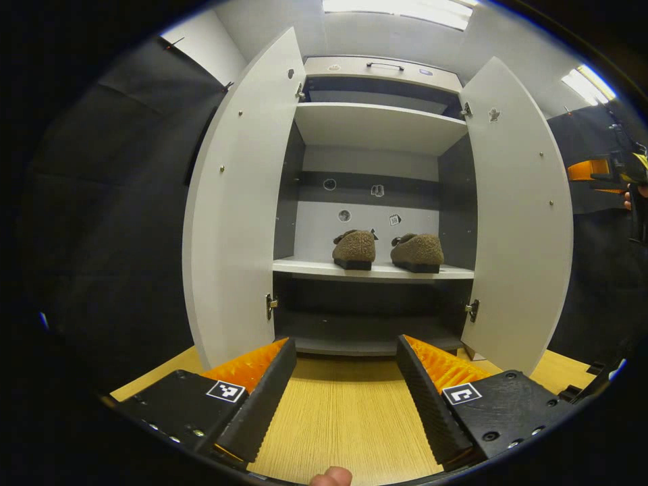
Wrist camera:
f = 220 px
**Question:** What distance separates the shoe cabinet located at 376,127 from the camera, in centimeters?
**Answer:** Roughly 52.8 centimeters from the viewpoint.

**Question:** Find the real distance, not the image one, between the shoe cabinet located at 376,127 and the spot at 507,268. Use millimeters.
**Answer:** About 530 millimeters, straight-line.

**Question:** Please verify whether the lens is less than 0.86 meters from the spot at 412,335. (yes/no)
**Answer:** yes

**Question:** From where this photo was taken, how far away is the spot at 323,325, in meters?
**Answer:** Roughly 0.541 meters from the viewpoint.

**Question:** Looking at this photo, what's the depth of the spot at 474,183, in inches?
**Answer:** Looks like 15.8 inches.

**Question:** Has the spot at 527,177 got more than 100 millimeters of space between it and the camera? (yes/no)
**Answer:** yes

